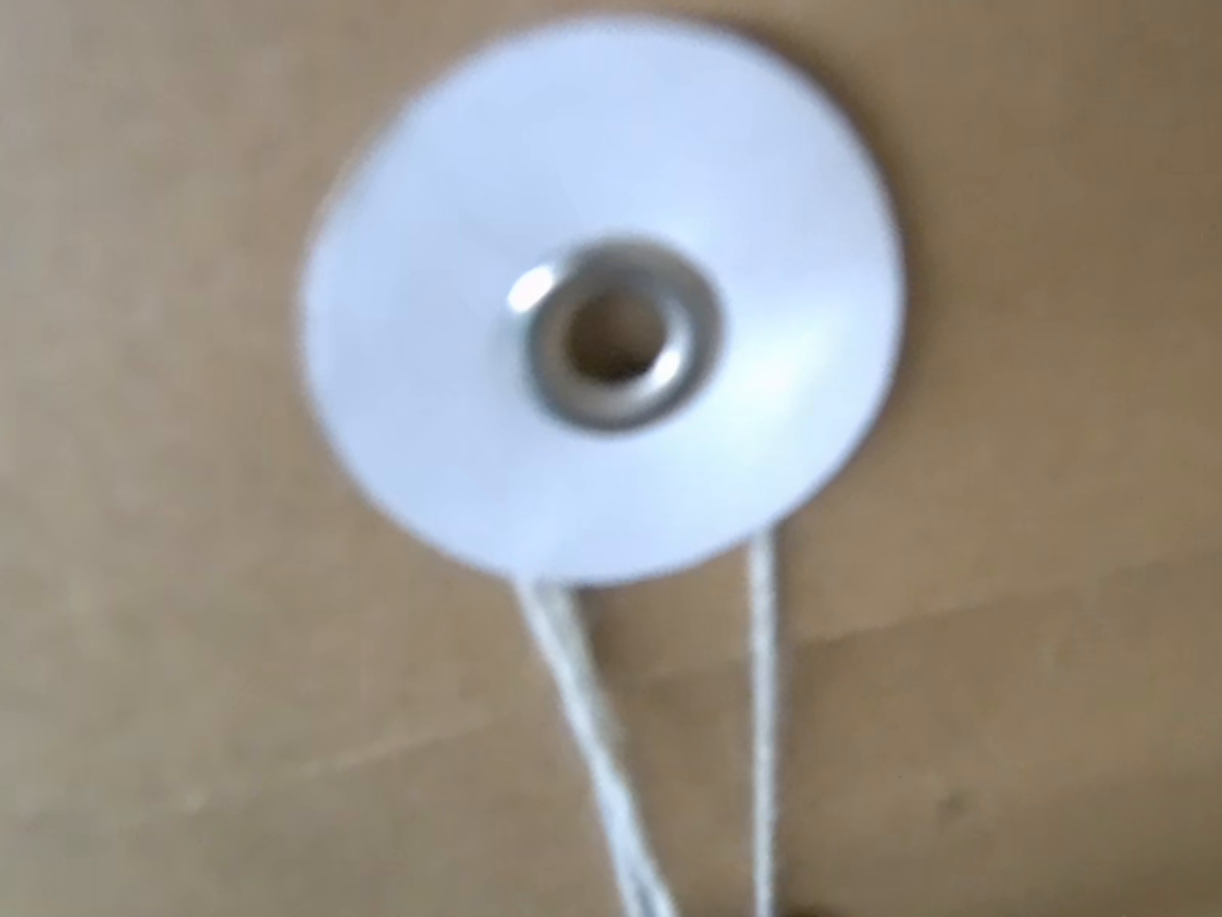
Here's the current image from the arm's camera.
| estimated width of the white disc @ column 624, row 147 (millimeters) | 30 |
